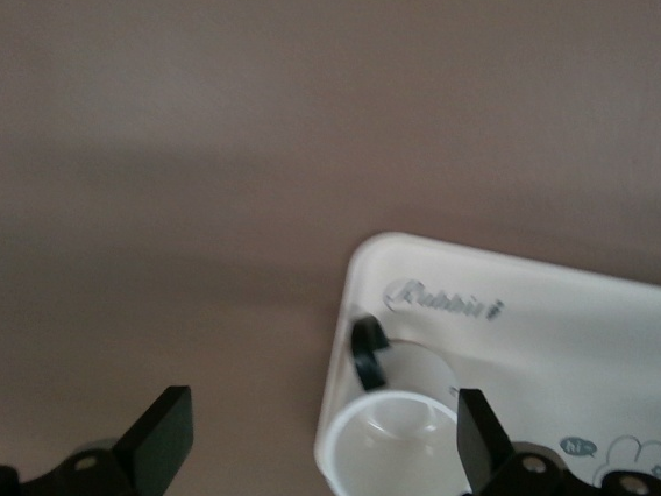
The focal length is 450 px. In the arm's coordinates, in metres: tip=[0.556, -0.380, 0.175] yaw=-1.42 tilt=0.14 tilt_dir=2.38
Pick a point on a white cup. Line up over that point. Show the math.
White cup: at (398, 452)
Where the gripper would land: (365, 282)
Error right in the picture ≈ 0.024 m
Error up in the picture ≈ -0.132 m
Picture right, in the arm's axes = (cos(yaw), sin(yaw)) = (cos(-1.42), sin(-1.42)) = (0.150, -0.989)
Picture up, in the arm's axes = (-sin(yaw), cos(yaw)) = (0.989, 0.150)
Move = error right × picture right + error up × picture up = 0.024 × (0.150, -0.989) + (-0.132) × (0.989, 0.150) = (-0.127, -0.044) m
New position = tip + move = (0.556, -0.380) + (-0.127, -0.044) = (0.429, -0.424) m
Length of the move = √((-0.127)² + (-0.044)²) = 0.134 m
Lined up before moving (within 0.02 m)? 0.134 ≥ 0.02, so no
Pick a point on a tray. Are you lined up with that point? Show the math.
Tray: at (582, 341)
Where the gripper would land: (365, 282)
Error right in the picture ≈ 0.161 m
Error up in the picture ≈ -0.046 m
Picture right, in the arm's axes = (cos(yaw), sin(yaw)) = (cos(-1.42), sin(-1.42)) = (0.150, -0.989)
Picture up, in the arm's axes = (-sin(yaw), cos(yaw)) = (0.989, 0.150)
Move = error right × picture right + error up × picture up = 0.161 × (0.150, -0.989) + (-0.046) × (0.989, 0.150) = (-0.021, -0.166) m
New position = tip + move = (0.556, -0.380) + (-0.021, -0.166) = (0.535, -0.546) m
Length of the move = √((-0.021)² + (-0.166)²) = 0.167 m
Lined up (within 0.02 m)? 0.167 ≥ 0.02, so no
